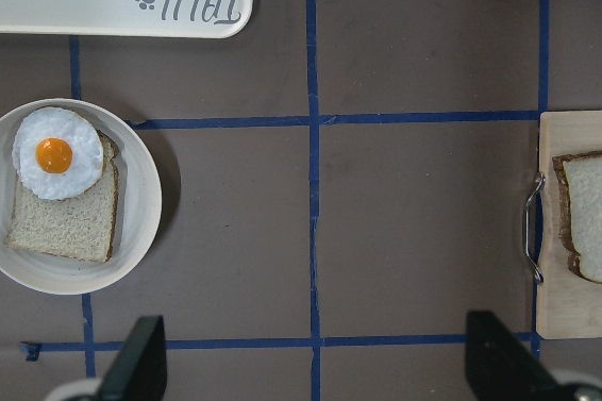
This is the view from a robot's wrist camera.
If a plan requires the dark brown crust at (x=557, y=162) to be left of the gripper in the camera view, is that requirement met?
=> no
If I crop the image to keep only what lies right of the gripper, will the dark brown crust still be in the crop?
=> yes
